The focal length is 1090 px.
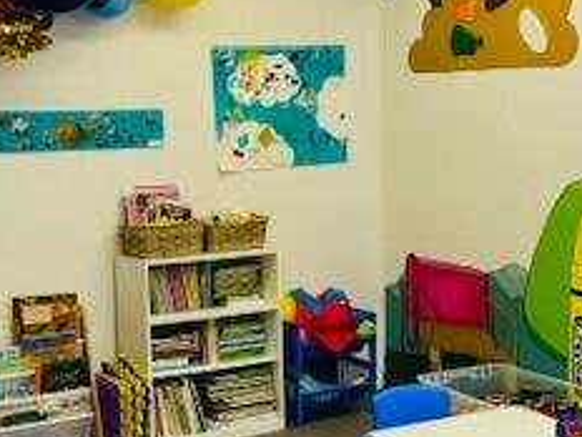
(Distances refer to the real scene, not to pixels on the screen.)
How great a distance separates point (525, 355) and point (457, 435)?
198 centimetres

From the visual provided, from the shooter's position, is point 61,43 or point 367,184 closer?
point 61,43

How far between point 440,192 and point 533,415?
232cm

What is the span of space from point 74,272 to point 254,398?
114cm

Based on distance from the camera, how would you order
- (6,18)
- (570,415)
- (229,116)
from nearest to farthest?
(570,415), (6,18), (229,116)

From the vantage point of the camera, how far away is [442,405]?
4.10 metres

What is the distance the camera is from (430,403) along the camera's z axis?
409 centimetres

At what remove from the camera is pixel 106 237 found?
18.5ft

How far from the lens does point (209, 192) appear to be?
5.92 metres

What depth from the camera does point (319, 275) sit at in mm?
6317

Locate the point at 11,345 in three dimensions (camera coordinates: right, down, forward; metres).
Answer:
(-1.36, 0.62, 5.43)

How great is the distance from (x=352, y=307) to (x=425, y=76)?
1376 mm

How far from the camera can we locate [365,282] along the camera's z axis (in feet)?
21.2

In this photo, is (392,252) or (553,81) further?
(392,252)

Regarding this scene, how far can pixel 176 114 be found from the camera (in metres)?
5.78

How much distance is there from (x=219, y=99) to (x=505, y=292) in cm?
183

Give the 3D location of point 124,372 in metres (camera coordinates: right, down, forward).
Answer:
(-0.81, 0.76, 5.40)

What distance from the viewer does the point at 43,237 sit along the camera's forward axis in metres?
5.49

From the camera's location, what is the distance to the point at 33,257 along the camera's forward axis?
5.48 m

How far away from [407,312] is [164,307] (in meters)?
1.56

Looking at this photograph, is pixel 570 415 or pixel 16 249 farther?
pixel 16 249

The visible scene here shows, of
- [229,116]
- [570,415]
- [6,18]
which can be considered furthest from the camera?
[229,116]

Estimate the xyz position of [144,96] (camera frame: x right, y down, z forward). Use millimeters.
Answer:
(-752, -627, 5682)
